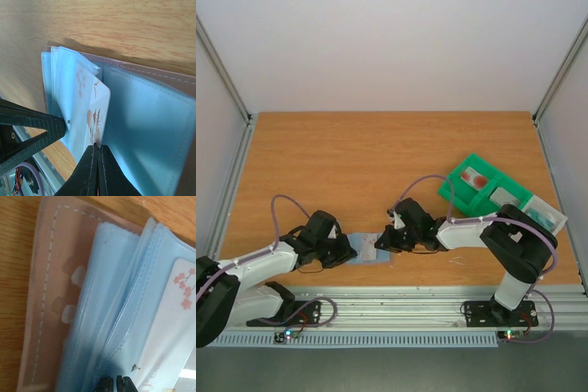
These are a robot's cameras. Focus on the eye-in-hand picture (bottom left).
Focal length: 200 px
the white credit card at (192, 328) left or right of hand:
Right
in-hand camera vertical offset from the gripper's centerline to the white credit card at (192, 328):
Up by 2.0 cm
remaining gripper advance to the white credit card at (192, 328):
2.2 cm
